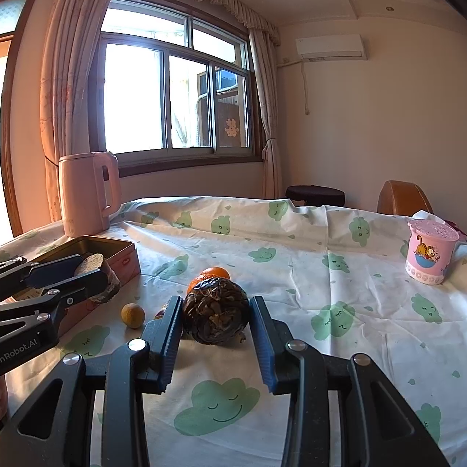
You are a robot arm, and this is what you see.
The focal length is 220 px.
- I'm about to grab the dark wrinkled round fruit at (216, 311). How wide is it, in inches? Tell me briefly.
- The true width of the dark wrinkled round fruit at (216, 311) is 1.2 inches.
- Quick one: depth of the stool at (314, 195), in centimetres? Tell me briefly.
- The distance from the camera to the stool at (314, 195) is 185.9 centimetres.
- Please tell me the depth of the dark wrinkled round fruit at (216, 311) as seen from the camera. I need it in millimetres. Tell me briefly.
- Along the camera's viewing axis, the dark wrinkled round fruit at (216, 311) is 98 millimetres out.
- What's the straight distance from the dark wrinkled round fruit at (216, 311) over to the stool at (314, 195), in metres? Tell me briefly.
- From the dark wrinkled round fruit at (216, 311) to the stool at (314, 195) it is 2.034 metres.
